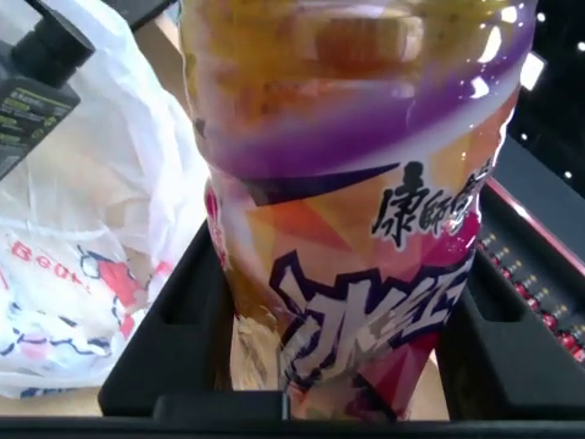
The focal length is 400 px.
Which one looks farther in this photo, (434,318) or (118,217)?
(118,217)

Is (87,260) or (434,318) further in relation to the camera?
(87,260)

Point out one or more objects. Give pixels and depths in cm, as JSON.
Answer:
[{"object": "pump bottle", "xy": [0, 104], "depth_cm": 22.6}]

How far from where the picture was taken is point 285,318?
0.262 feet

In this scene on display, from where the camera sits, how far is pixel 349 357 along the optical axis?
3.25 inches

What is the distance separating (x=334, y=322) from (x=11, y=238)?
277 millimetres

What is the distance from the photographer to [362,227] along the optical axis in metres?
0.066

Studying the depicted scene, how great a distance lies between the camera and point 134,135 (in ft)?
1.122

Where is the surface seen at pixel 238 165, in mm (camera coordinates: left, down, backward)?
(9, -9, -66)

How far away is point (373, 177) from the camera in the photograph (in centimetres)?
6.2

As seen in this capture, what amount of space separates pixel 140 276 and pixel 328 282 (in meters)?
0.306

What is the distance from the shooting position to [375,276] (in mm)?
71

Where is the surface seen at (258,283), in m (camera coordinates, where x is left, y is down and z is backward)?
(0.007, 0.013, -0.078)

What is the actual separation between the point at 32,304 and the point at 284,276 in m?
0.236

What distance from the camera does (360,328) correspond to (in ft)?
0.256

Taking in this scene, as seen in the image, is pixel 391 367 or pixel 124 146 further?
pixel 124 146

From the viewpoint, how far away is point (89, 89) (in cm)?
32.8

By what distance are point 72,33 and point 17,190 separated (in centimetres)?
14.2
